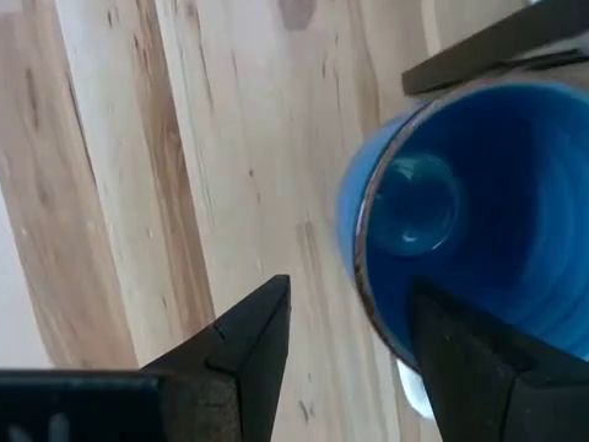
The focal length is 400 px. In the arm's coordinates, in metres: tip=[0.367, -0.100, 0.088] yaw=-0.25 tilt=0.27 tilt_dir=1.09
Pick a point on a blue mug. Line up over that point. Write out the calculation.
Blue mug: pixel (512, 209)
Going straight down, the gripper lands at: (326, 244)
Error right in the image ~ 0.071 m
Error up in the image ~ 0.021 m
Image right, in the arm's axes = (cos(yaw), sin(yaw)) = (cos(-0.25), sin(-0.25)) = (0.969, -0.247)
Image up, in the arm's axes = (-sin(yaw), cos(yaw)) = (0.247, 0.969)
Move = error right * image right + error up * image up = 0.071 * (0.969, -0.247) + 0.021 * (0.247, 0.969) = (0.074, 0.003) m
Target = tip + move = (0.367, -0.100) + (0.074, 0.003) = (0.441, -0.097) m
Distance to move = sqrt(0.074**2 + 0.003**2) = 0.074 m
Lined up before moving (within 0.02 m)? 0.074 >= 0.02, so no
